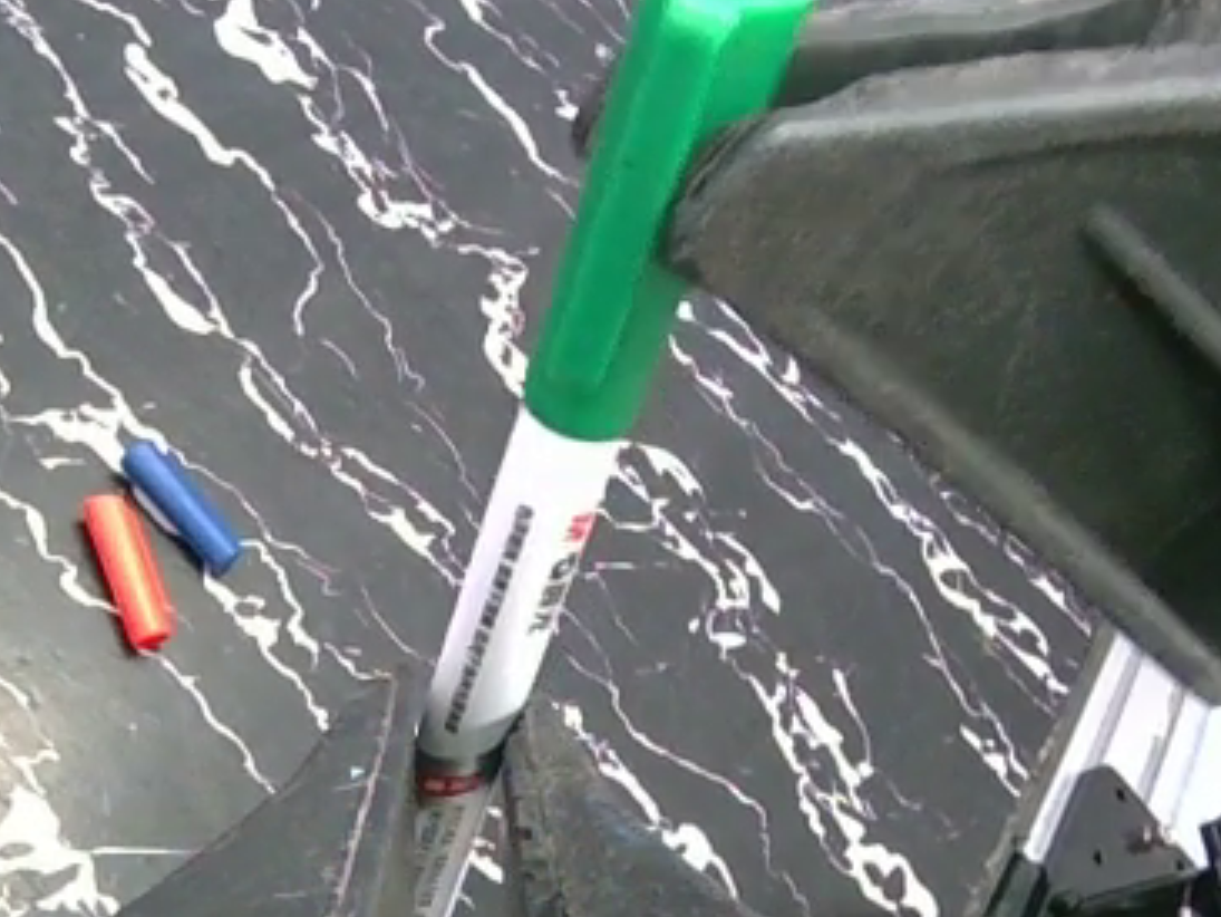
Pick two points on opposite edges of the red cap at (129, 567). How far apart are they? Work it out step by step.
True size ≈ 4.3 cm
Edges: (104, 497), (158, 644)
Size in the image = √((158 − 104)² + (644 − 497)²) = 157 px
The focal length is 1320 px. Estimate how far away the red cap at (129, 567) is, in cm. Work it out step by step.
Depth = focal length × true size ÷ size in the image = 1320 × 4.3 ÷ 157 = 36.2 cm
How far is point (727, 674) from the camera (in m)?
0.466
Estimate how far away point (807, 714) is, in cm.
47.9
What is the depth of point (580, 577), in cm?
44.9
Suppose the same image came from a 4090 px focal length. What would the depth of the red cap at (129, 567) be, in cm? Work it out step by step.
Depth = focal length × true size ÷ size in the image = 4090 × 4.3 ÷ 157 = 112.0 cm
